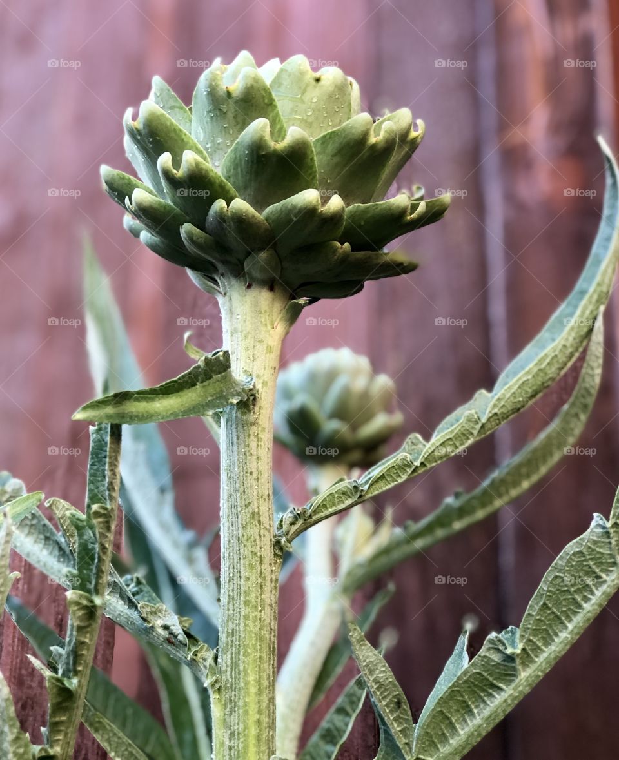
Would the silvery green leaf near 142,445 be farther from the viewpoint than the spot at pixel 467,590? Answer: no
What is the depth value of the spot at pixel 245,99 in mm? Tell me briefly. Answer: Estimated at 322mm.
Please report the distance between the lens and the spot at pixel 127,407. In mm, please. Tell me briefly. Answer: 299mm, roughly.
The green artichoke near 271,179 — depth in mm? Tell me briefly. Answer: The camera is 318mm from the green artichoke near 271,179.
Does the spot at pixel 245,346 fall at a range of less than 590mm from the camera? Answer: yes
How far does the green artichoke near 271,179 sit from the spot at pixel 127,407 in mm? Tell me briefly. Answer: Looks like 79mm.
